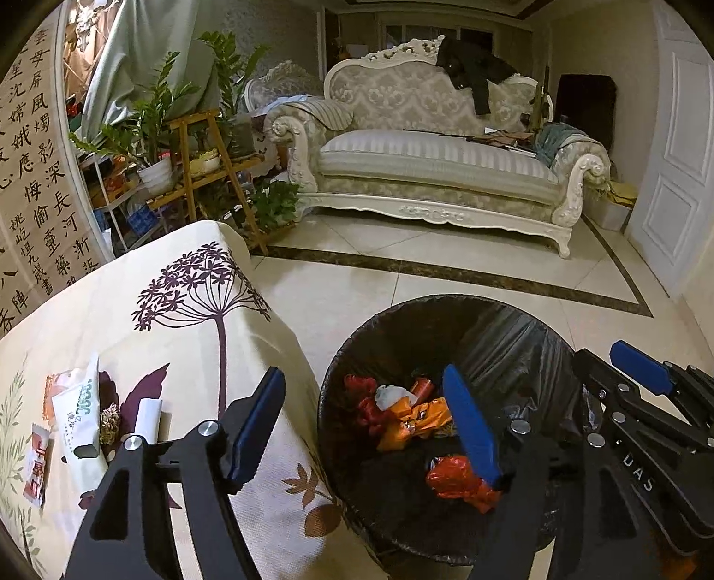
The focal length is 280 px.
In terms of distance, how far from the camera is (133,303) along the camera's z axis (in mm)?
213

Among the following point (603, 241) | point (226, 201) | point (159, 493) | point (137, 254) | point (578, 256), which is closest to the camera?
point (159, 493)

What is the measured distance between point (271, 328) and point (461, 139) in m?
1.50

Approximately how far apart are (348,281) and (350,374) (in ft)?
3.13

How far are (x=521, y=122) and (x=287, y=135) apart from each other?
1489mm

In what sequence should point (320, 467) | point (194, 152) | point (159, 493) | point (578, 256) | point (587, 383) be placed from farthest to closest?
1. point (578, 256)
2. point (194, 152)
3. point (320, 467)
4. point (587, 383)
5. point (159, 493)

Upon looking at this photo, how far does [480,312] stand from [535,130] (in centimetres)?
173.7

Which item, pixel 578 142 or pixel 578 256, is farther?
pixel 578 256

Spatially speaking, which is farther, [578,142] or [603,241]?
[603,241]

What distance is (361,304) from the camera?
1.10 meters

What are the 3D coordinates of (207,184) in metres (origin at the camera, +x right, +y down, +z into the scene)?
(-0.651, -0.464, 1.054)

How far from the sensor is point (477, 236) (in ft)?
4.78

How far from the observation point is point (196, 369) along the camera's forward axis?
159 mm

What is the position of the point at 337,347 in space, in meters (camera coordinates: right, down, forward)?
(-0.065, 0.194, 0.944)

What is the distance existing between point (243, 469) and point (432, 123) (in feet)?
6.52

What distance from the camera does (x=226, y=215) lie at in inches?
51.12

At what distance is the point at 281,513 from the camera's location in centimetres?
9.6

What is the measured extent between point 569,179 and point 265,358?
158.2 cm

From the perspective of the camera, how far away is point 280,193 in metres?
1.33

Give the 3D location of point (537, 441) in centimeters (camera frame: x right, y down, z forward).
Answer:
(5.3, 4.4, 6.1)

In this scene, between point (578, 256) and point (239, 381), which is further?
point (578, 256)

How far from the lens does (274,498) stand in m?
0.10

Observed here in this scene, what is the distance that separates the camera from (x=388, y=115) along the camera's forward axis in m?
1.64
